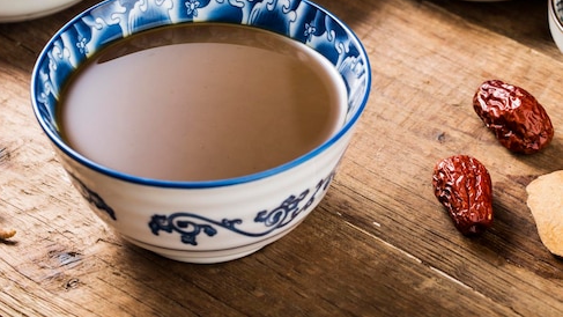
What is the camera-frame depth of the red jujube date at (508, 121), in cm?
44.7
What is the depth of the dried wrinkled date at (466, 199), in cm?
42.3
